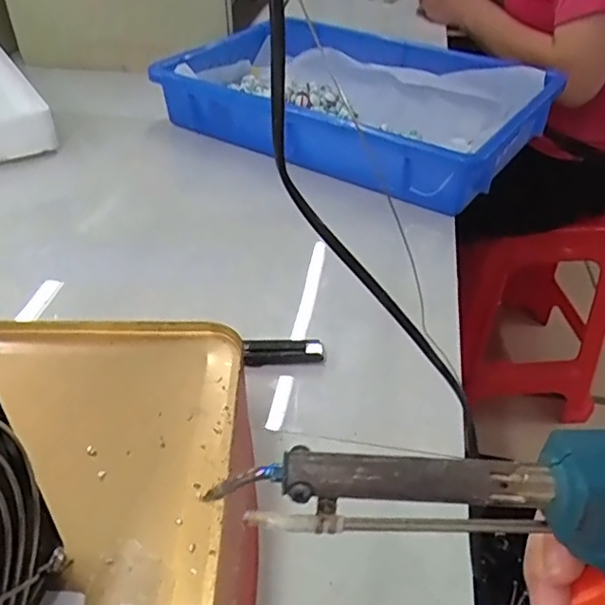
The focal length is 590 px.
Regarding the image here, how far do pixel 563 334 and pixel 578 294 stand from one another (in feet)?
1.089

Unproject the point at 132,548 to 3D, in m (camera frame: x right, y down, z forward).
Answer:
(-0.062, 0.090, 0.215)

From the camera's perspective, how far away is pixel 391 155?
1.622ft

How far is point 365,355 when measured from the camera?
36.8 centimetres

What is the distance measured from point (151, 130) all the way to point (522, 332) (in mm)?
1197

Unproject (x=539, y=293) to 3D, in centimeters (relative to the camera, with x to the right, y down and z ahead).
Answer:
(59.3, -2.3, 147.7)

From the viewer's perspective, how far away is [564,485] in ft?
0.561

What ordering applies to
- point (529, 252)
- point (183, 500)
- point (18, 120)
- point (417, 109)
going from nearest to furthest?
point (183, 500) < point (18, 120) < point (417, 109) < point (529, 252)

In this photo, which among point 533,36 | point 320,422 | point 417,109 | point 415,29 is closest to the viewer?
point 320,422

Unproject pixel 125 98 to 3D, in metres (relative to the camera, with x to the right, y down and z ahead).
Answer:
(-0.213, -0.246, 0.709)

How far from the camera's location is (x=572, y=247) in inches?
42.68

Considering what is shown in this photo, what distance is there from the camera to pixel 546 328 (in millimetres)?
1520

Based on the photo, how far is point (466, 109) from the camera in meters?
0.658

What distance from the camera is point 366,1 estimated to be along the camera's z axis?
3.415 feet

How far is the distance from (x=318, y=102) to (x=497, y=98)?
196mm

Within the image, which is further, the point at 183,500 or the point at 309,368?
the point at 309,368

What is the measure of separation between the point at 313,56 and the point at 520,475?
2.200 ft

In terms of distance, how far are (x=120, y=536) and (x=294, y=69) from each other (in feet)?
2.190

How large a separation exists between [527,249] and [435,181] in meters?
0.676

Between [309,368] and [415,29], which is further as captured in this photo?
[415,29]

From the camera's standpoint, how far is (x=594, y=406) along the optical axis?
1.325 metres

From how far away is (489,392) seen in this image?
1.268 m
